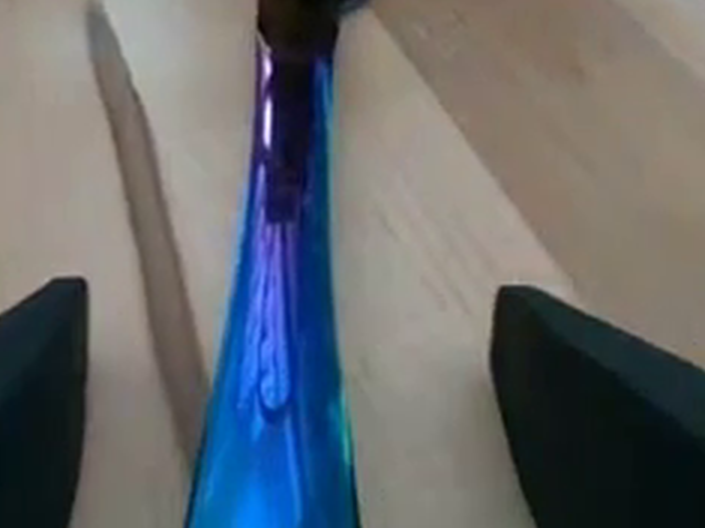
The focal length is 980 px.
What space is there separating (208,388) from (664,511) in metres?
0.05

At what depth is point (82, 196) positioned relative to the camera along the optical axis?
130mm

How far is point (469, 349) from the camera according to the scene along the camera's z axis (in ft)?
0.41

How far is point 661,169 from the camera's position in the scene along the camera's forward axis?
0.15 m

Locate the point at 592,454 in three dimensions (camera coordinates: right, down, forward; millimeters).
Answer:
(20, 16, 91)

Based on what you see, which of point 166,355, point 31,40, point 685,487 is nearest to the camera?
point 685,487

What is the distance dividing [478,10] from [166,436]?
100 millimetres

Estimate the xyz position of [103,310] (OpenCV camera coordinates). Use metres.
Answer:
(-0.030, 0.006, 0.117)

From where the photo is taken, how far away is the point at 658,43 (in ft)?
0.56

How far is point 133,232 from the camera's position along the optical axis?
0.416 ft

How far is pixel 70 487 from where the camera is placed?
0.10 meters

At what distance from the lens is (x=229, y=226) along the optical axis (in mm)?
131

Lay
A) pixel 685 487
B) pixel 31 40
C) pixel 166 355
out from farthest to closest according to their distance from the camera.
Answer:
pixel 31 40 → pixel 166 355 → pixel 685 487

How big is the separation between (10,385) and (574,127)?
0.10m

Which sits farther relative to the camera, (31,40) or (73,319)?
(31,40)

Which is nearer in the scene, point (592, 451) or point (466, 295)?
point (592, 451)

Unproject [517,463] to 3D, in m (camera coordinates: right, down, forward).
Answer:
(0.017, 0.021, 0.109)

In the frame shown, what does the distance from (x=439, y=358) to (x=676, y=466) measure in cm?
4.7

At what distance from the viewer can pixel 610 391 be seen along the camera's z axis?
8.8 centimetres

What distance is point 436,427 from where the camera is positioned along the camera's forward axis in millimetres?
118

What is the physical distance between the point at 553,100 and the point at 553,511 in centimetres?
7.9

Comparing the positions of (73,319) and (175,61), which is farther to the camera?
(175,61)
